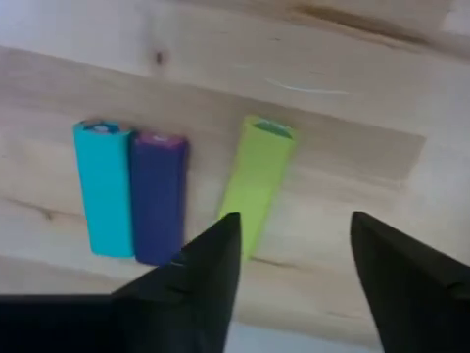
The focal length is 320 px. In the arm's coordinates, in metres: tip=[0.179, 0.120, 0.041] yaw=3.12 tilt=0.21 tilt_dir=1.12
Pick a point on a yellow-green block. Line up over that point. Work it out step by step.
Yellow-green block: at (269, 138)
Going straight down, the gripper lands at: (305, 154)
Offset right in the image ≈ -0.016 m
Offset up in the image ≈ 0.013 m
Image right, in the arm's axes = (cos(yaw), sin(yaw)) = (cos(3.12), sin(3.12)) = (-1.000, 0.022)
Image up, in the arm's axes = (-sin(yaw), cos(yaw)) = (-0.022, -1.000)
Move = offset right * image right + offset up * image up = -0.016 * (-1.000, 0.022) + 0.013 * (-0.022, -1.000) = (0.016, -0.013) m
New position = tip + move = (0.179, 0.120) + (0.016, -0.013) = (0.195, 0.107) m
Length of the move = sqrt(0.016^2 + (-0.013)^2) = 0.021 m
Lined up already (within 0.02 m)? 0.021 >= 0.02, so no
